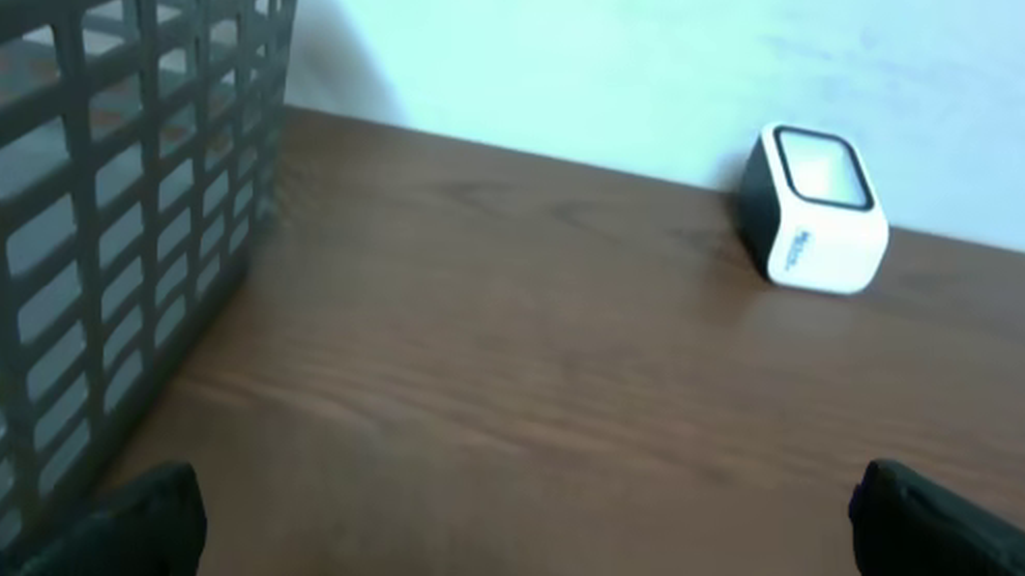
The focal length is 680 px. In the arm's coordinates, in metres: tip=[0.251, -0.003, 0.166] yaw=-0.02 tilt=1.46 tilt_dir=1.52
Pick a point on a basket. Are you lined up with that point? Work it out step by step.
Basket: at (73, 11)
Where the gripper would land if lowered vertically: below the picture
Offset right in the picture ≈ -0.116 m
Offset up in the picture ≈ 0.110 m
Picture right, in the arm's axes = (cos(yaw), sin(yaw)) = (cos(-0.02), sin(-0.02)) = (1.000, -0.020)
Picture up, in the arm's axes = (-sin(yaw), cos(yaw)) = (0.020, 1.000)
Move = offset right × picture right + offset up × picture up = -0.116 × (1.000, -0.020) + 0.110 × (0.020, 1.000) = (-0.114, 0.112) m
New position = tip + move = (0.251, -0.003) + (-0.114, 0.112) = (0.137, 0.109) m
Length of the move = √((-0.114)² + 0.112²) = 0.160 m
Lined up (within 0.02 m)? 0.160 ≥ 0.02, so no
